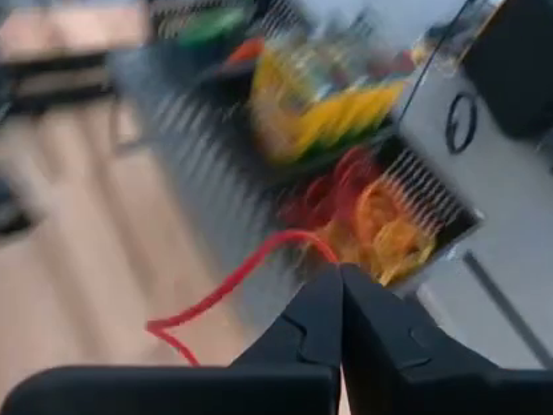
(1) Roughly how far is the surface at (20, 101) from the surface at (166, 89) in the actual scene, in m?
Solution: 0.209 m
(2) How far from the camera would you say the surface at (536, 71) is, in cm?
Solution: 198.8 cm
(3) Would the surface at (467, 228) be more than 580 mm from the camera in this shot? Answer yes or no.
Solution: No
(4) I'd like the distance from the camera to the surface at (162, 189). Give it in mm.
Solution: 500 mm
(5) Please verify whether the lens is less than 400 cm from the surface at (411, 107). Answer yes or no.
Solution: Yes
